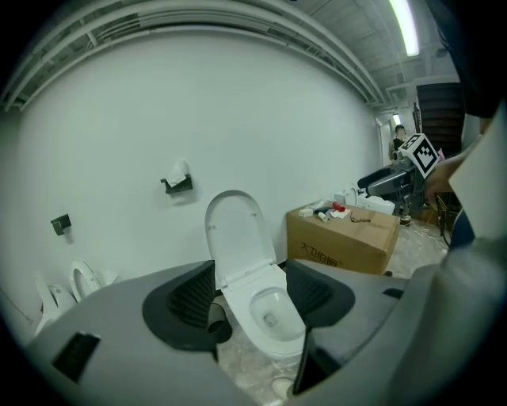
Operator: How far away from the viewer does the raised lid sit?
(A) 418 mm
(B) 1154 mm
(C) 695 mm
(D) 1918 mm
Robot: C
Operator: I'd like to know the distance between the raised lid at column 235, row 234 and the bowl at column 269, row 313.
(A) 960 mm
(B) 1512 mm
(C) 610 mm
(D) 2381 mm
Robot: C
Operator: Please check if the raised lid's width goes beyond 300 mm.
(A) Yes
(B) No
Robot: A
